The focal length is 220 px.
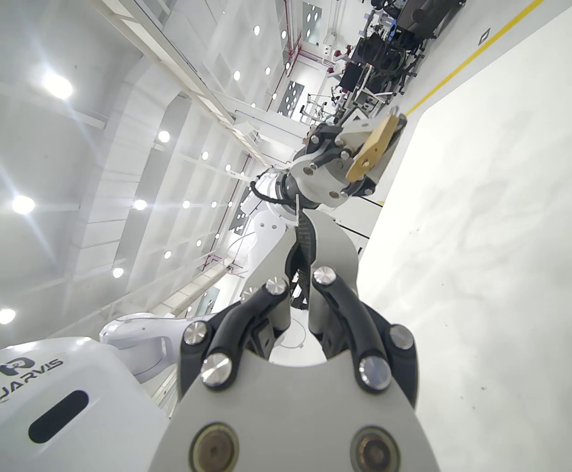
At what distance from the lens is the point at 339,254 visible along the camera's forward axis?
98mm

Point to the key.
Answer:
[297,208]

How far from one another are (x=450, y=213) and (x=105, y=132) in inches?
156.40

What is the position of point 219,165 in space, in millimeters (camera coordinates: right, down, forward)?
(-1797, -1651, 5749)

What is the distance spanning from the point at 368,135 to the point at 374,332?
152 millimetres

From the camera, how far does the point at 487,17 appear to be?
167.0 cm

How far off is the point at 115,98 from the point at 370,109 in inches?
186.65

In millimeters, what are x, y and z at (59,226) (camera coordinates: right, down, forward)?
(-3195, 3, 2781)

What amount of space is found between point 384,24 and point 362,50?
2.113ft

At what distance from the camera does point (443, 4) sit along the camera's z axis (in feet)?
7.818

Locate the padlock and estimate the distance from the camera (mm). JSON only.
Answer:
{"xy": [374, 150], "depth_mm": 151}

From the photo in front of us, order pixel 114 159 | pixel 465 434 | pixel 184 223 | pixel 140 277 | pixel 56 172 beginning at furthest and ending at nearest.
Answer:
pixel 184 223, pixel 140 277, pixel 114 159, pixel 56 172, pixel 465 434

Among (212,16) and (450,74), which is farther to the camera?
(212,16)

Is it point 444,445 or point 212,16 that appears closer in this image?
point 444,445

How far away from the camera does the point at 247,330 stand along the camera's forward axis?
0.073 meters

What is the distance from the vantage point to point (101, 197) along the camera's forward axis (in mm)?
3021

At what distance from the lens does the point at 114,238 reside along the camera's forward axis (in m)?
3.509

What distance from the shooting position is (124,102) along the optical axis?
277.5 centimetres

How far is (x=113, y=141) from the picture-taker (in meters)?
2.830
